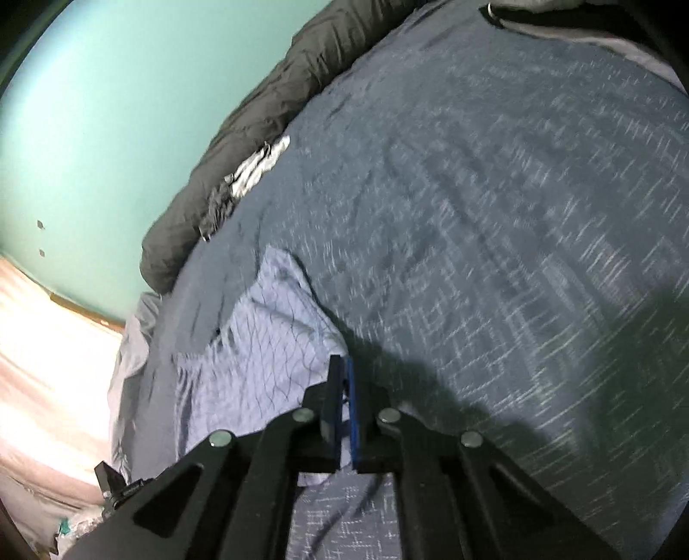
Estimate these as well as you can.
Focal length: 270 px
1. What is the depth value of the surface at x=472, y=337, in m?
0.12 meters
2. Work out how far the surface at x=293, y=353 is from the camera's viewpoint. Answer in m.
0.20 meters
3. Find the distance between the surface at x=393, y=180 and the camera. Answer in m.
0.21 meters
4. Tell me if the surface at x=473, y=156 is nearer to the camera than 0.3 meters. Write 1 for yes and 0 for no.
1
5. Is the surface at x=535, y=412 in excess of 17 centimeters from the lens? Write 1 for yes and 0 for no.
0
